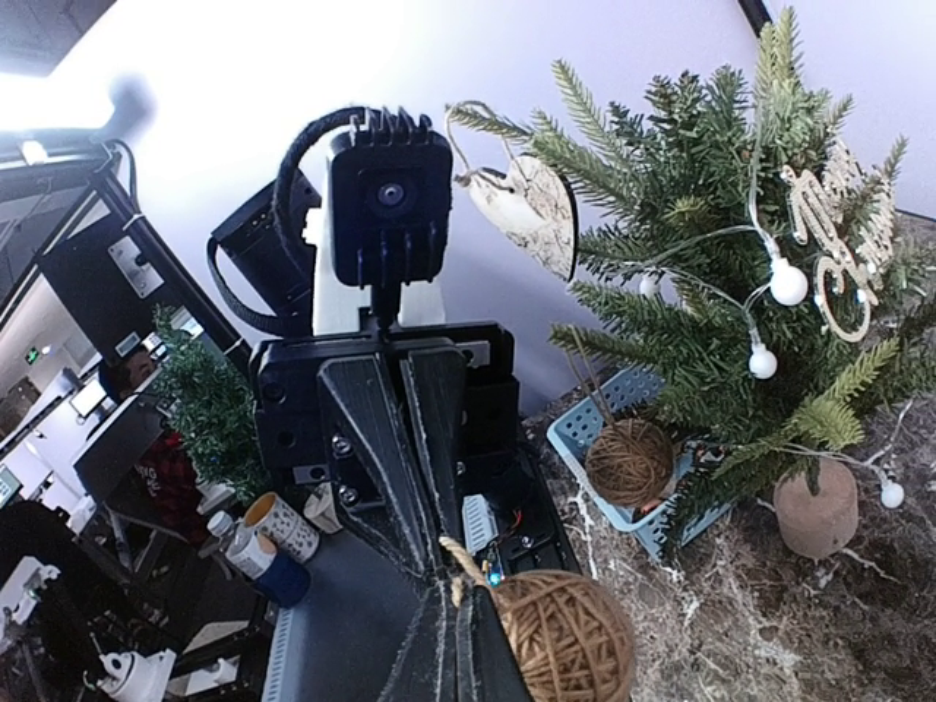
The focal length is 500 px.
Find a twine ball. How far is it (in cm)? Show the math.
Position in the image: (629, 461)
Edge pixels: (607, 501), (653, 424)
Size in pixels = √((653 - 607)² + (501 - 424)²) = 90 px
True size ≈ 5.2 cm
Depth = focal length · true size / size in pixels = 500 · 5.2 / 90 = 28.9 cm
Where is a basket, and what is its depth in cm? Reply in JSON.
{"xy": [574, 432], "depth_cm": 58.8}
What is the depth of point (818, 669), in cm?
25.9
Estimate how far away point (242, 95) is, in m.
0.59
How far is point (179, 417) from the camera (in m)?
0.71
